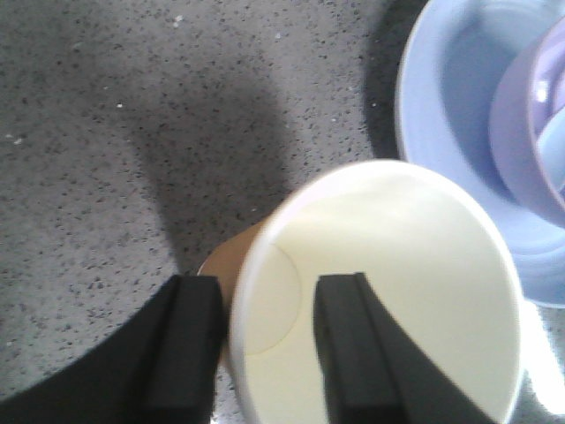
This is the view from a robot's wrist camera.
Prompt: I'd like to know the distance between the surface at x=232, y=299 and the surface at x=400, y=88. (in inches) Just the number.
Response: 7.3

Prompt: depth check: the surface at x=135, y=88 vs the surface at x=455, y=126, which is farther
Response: surface at x=455, y=126

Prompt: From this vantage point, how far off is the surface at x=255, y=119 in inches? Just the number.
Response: 10.0

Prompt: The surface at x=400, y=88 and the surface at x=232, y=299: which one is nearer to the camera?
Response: surface at x=232, y=299

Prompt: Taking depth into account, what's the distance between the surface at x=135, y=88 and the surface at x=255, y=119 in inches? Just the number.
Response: 2.7

